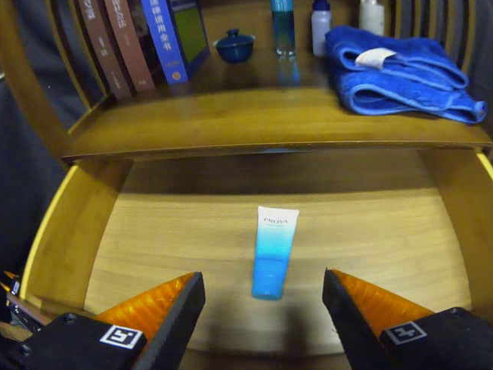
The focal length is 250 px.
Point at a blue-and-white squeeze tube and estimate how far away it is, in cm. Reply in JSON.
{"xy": [274, 253], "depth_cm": 25.3}
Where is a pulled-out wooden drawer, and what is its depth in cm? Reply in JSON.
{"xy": [76, 236], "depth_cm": 24.1}
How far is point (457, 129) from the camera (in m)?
0.20
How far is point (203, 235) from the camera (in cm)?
28.2
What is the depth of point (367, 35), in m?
0.24
